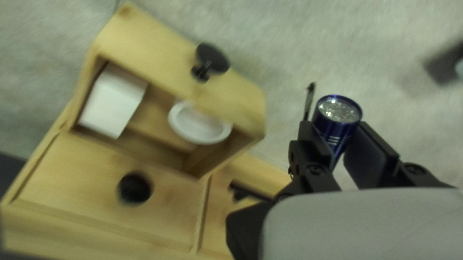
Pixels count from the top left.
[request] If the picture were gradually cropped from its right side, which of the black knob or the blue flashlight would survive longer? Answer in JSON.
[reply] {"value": "the black knob"}
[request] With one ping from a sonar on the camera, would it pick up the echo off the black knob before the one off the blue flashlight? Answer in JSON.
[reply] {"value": "no"}
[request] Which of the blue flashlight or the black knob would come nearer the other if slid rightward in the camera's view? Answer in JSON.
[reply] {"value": "the black knob"}
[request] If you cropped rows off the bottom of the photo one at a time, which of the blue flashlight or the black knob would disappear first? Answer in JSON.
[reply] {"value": "the black knob"}
